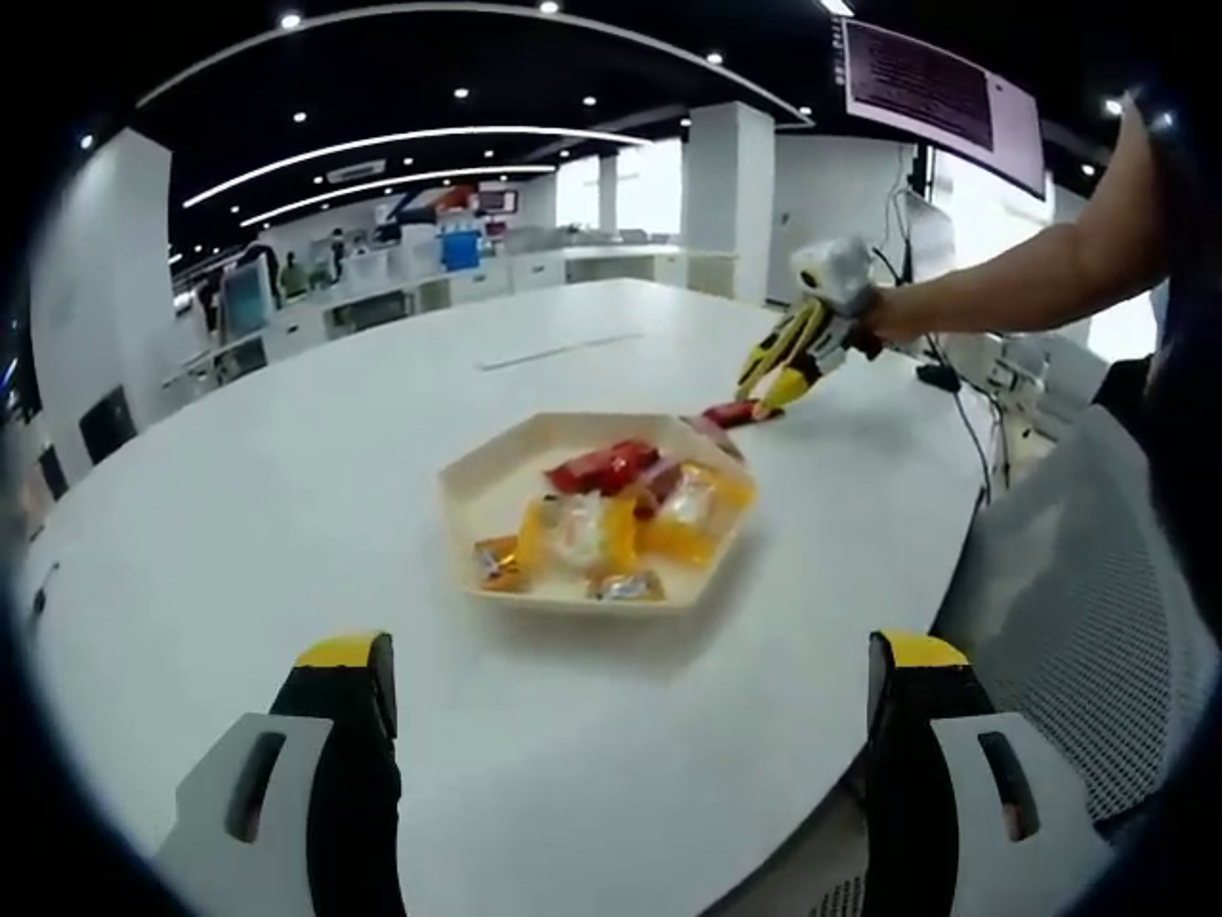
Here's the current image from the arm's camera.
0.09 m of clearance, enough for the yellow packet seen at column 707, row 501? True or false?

true

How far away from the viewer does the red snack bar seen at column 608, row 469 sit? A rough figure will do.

around 29 cm

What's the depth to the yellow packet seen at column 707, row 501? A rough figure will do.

around 25 cm

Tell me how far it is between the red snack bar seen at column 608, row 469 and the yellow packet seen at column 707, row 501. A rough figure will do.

around 8 cm

